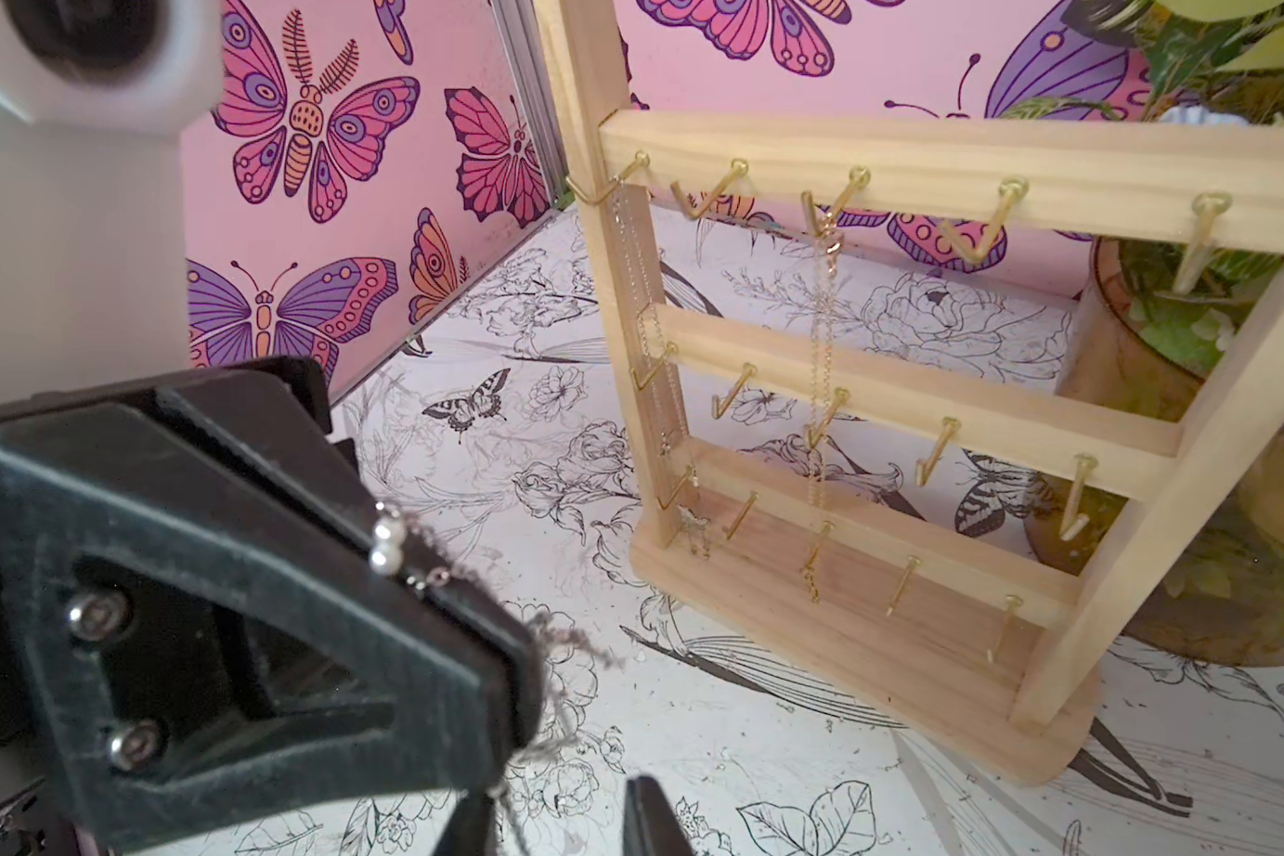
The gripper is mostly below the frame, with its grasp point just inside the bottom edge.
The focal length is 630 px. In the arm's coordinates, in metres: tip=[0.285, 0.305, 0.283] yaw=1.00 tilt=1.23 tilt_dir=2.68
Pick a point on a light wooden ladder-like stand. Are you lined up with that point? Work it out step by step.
Light wooden ladder-like stand: pixel (1003, 705)
Going straight down, the gripper lands at: (561, 817)
Gap right in the image: about 0.151 m
Gap up in the image: about 0.103 m
Image right, in the arm's axes = (cos(yaw), sin(yaw)) = (cos(1.00), sin(1.00)) = (0.540, 0.841)
Image up, in the arm's axes = (-sin(yaw), cos(yaw)) = (-0.841, 0.540)
Move = gap right * image right + gap up * image up = 0.151 * (0.540, 0.841) + 0.103 * (-0.841, 0.540) = (-0.005, 0.183) m
New position = tip + move = (0.285, 0.305) + (-0.005, 0.183) = (0.280, 0.488) m
Distance to move = sqrt((-0.005)^2 + 0.183^2) = 0.183 m
Lined up (within 0.02 m)? 0.183 >= 0.02, so no
